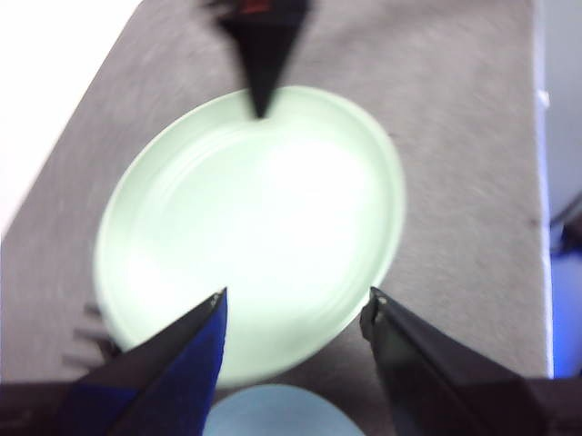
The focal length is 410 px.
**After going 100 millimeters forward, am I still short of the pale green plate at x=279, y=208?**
Yes

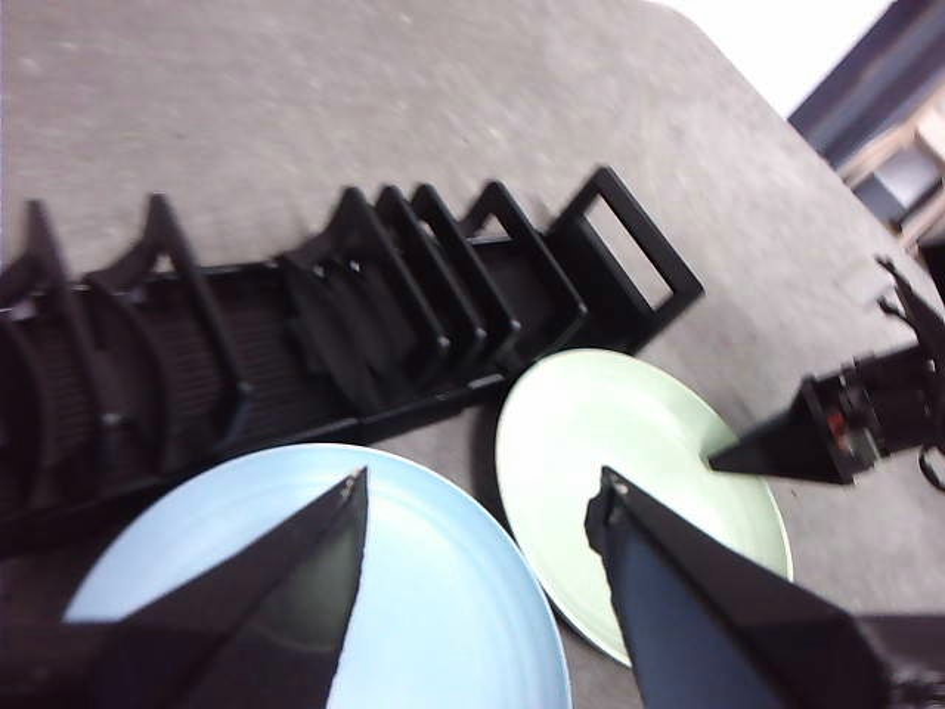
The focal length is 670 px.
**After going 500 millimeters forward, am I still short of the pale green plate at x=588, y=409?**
No

